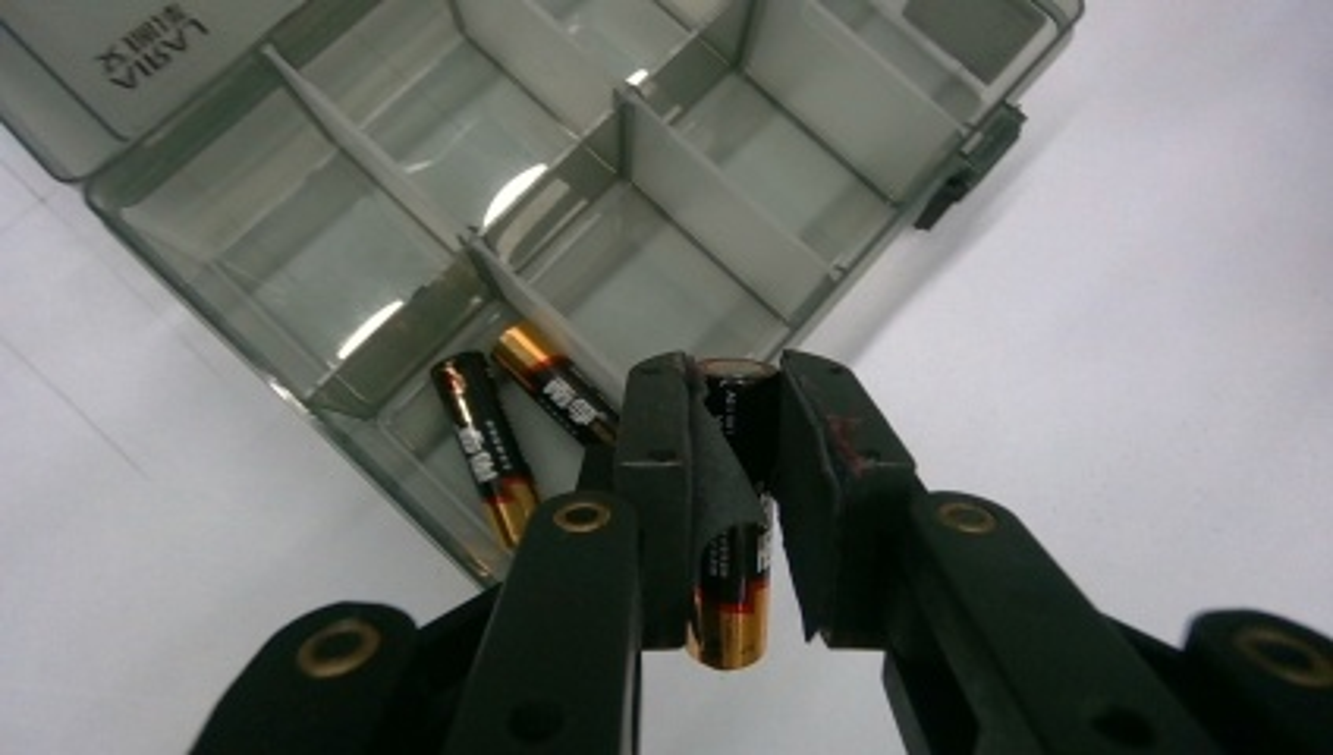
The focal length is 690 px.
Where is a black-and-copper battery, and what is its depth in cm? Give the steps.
Position in the image: (460, 375)
Opposite edges: (467, 457), (514, 438)
Size in the image = sqrt((514 - 467)**2 + (457 - 438)**2) = 51 px
True size ~ 1.2 cm
Depth = focal length * true size / size in the image = 690 * 1.2 / 51 = 16.2 cm
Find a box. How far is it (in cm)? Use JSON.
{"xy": [708, 114], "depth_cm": 19.7}
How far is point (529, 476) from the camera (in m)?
0.17
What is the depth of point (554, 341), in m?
0.16
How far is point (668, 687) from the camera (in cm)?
17.1
